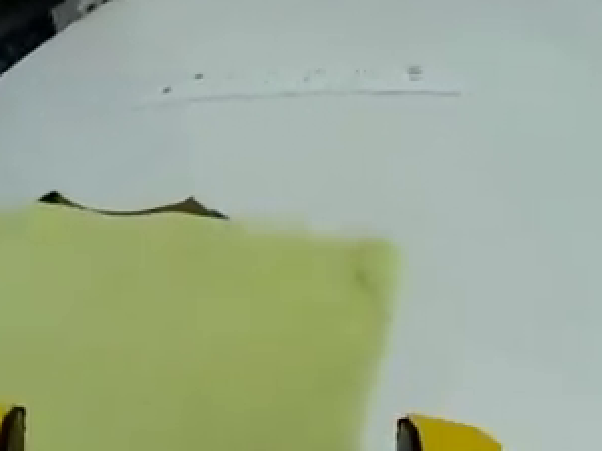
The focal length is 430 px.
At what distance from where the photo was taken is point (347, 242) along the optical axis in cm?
21.4

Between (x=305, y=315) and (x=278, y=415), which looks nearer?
(x=278, y=415)

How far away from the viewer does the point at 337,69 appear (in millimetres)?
361

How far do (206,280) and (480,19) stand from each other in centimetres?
43.1

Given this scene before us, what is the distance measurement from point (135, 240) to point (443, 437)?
197 mm

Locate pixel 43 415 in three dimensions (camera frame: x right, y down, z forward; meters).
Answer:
(-0.114, 0.090, 0.155)

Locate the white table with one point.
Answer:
(582,182)

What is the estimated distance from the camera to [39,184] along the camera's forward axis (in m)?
0.303

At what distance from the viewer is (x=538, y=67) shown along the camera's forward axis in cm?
32.7

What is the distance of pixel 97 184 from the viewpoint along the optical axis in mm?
286

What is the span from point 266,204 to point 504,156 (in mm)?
154

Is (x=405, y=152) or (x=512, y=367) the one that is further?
(x=405, y=152)

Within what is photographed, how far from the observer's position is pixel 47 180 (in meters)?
0.305

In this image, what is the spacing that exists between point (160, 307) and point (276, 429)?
85 mm

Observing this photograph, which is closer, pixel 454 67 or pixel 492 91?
pixel 492 91

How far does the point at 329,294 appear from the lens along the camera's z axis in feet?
0.622

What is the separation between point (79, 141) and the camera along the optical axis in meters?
0.343

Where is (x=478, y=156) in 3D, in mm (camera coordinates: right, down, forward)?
(113, -42, 250)
